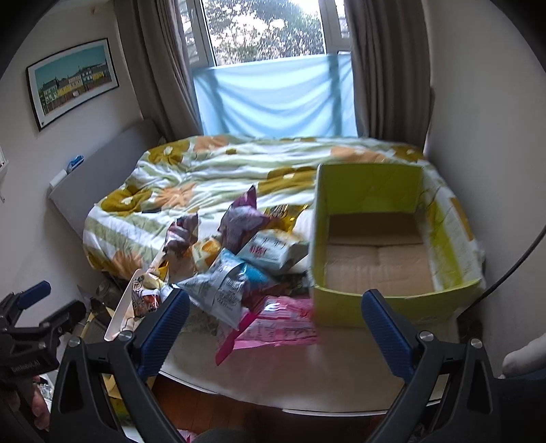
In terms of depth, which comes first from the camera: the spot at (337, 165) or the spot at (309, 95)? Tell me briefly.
Closer: the spot at (337, 165)
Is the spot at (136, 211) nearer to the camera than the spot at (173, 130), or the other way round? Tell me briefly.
The spot at (136, 211), by the look of it.
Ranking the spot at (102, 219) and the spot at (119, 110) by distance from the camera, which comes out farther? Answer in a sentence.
My answer is the spot at (119, 110).
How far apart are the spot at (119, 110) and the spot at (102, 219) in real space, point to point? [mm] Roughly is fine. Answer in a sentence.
It comes to 914 millimeters.
